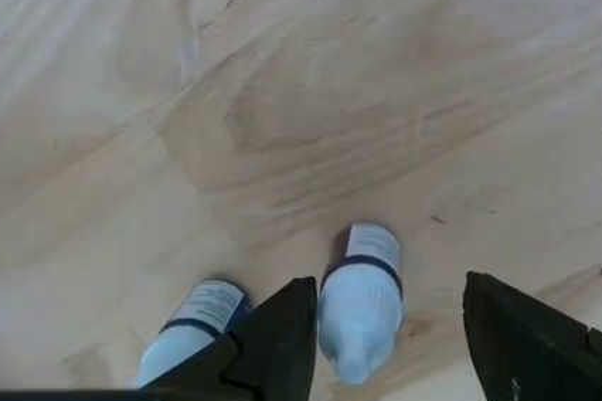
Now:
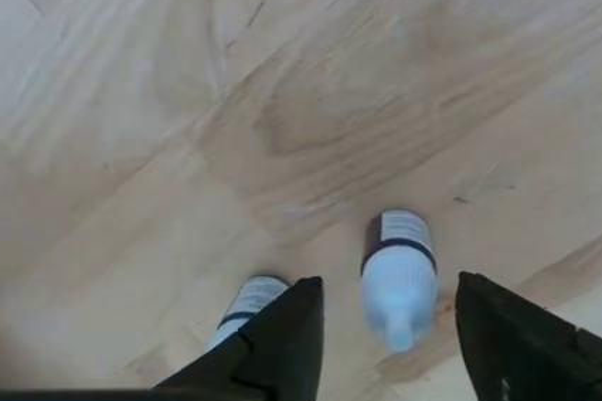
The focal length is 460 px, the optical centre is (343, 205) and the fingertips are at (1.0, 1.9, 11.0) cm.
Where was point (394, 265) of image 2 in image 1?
[357, 284]
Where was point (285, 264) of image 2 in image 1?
[242, 270]
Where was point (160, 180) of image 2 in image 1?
[116, 165]
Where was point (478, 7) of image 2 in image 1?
[475, 17]
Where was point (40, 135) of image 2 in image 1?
out of view
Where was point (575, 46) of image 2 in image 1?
[573, 70]
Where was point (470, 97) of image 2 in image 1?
[458, 111]
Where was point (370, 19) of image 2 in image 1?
[360, 15]
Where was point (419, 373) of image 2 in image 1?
[375, 398]
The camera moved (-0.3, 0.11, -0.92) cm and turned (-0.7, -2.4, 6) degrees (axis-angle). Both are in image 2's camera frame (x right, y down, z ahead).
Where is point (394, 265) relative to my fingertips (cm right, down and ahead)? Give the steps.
Match in image 1: (357, 284)
Lens distortion: small, but the shift is too small to rely on once the turn is undone
Estimated depth ≈ 10.2 cm
Right of the camera = (x − centre x) × depth ÷ focal length = (394 − 343) × 10.2 ÷ 460 = 1.1 cm
Down from the camera = (y − centre y) × depth ÷ focal length = (265 − 205) × 10.2 ÷ 460 = 1.3 cm
Offset = (right, down, depth) − fingertips = (1.1, 1.3, 10.2) − (1.0, 1.9, 11.0) = (0.1, -0.6, -0.8) cm
Is that point where the fingertips would close? yes
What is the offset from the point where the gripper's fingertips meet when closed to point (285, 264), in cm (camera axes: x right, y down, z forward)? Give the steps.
Match in image 1: (242, 270)
Lens distortion: small
With the camera's turn undone = (242, 270) rotated by (0.7, 2.4, -6) degrees = (269, 273)
Parallax in x = 269 − 285 = -16 px
Pixels from centre = 269 − 343 = -74 px
Depth = (focal length × move right − pixels from centre × move ahead) ÷ parallax = (460 × (-0.3) − (-74) × (-0.92)) ÷ (-16) = (-138 − 68.08) ÷ (-16) = -206.08 ÷ (-16) = 12.9 cm
Right of the camera = (x − centre x) × depth ÷ focal length = (285 − 343) × 12.9 ÷ 460 = -1.6 cm
Down from the camera = (y − centre y) × depth ÷ focal length = (264 − 205) × 12.9 ÷ 460 = 1.7 cm
Offset = (right, down, depth) − fingertips = (-1.6, 1.7, 12.9) − (1.0, 1.9, 11.0) = (-2.6, -0.2, 1.9) cm
Is that point where the fingertips would close? no
